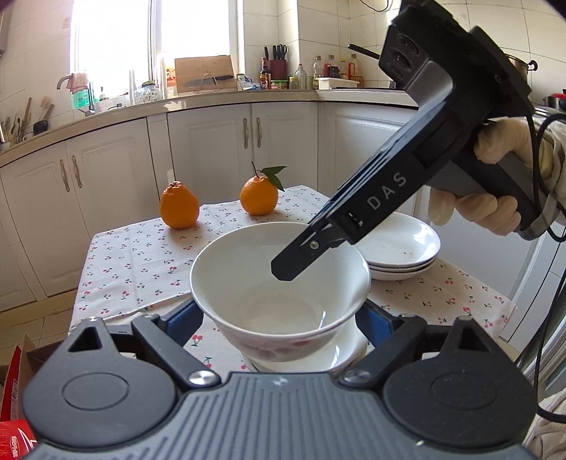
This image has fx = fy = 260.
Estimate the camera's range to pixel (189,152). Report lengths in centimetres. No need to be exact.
Roughly 105 cm
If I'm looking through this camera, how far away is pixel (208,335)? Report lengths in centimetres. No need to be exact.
Roughly 27 cm
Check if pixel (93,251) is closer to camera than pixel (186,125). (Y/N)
Y
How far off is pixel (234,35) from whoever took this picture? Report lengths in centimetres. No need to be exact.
Roughly 135 cm
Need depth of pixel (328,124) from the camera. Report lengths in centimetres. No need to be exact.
Roughly 122 cm
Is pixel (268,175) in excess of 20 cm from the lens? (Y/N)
Y
